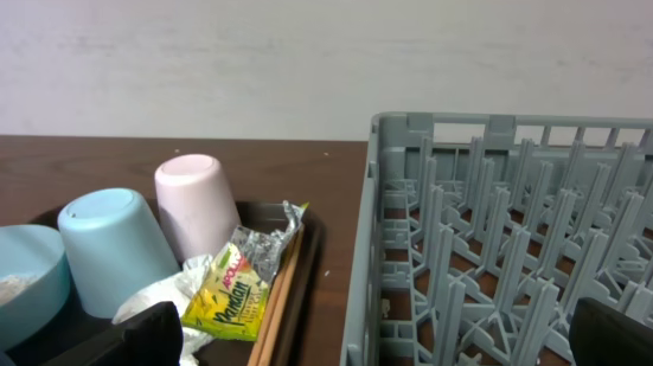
Could the gripper sweep through the whole right half of the photo and hit the light-blue cup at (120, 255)? Answer: no
Taking max over x of the image's centre point and the light-blue cup, which would be picked, the object or the centre? Answer: the centre
